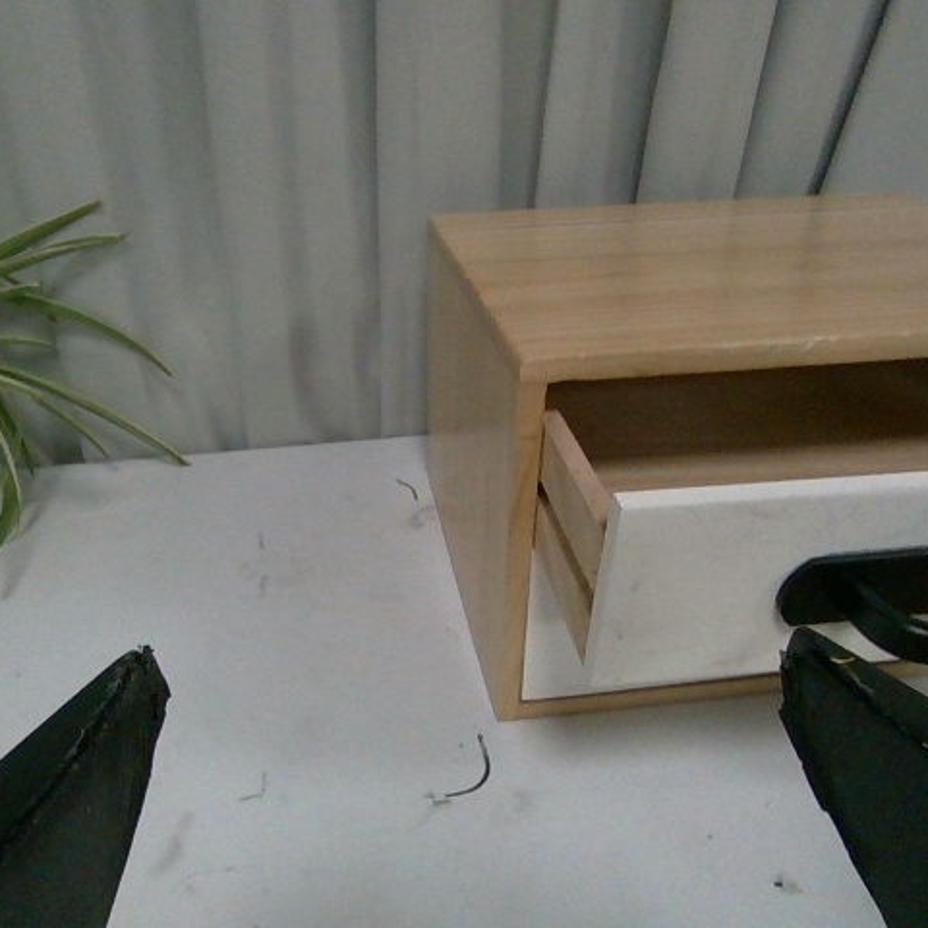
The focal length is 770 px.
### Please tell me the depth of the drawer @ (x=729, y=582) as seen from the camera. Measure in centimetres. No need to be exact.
25 cm

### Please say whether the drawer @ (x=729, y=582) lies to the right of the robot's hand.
Yes

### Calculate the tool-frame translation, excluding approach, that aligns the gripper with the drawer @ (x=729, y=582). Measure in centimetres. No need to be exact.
Right: 11 cm and down: 9 cm

